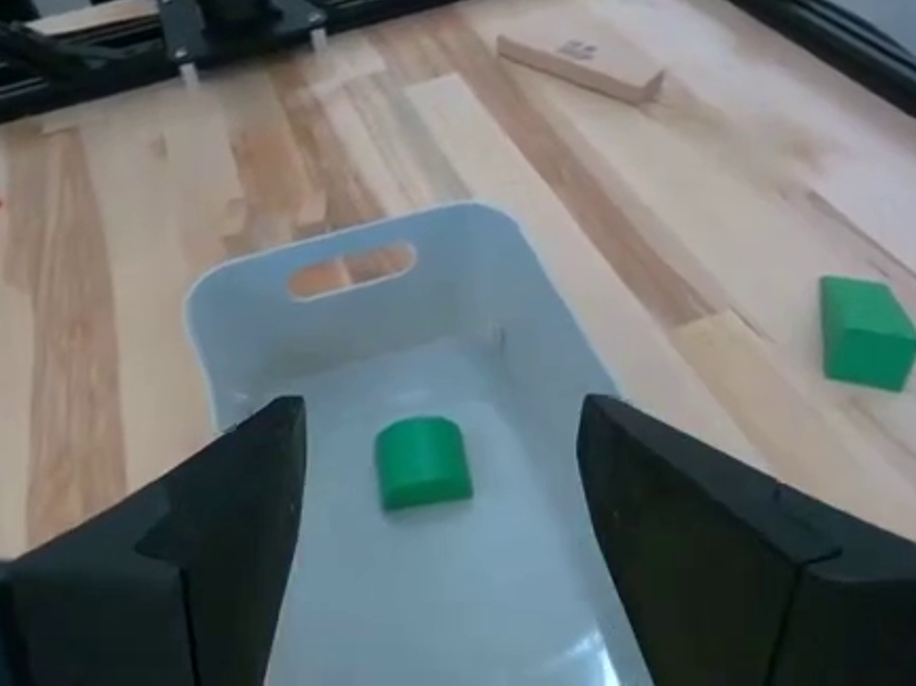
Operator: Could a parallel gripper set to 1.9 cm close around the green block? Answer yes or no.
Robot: No
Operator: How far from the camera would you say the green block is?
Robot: Approximately 27.3 cm
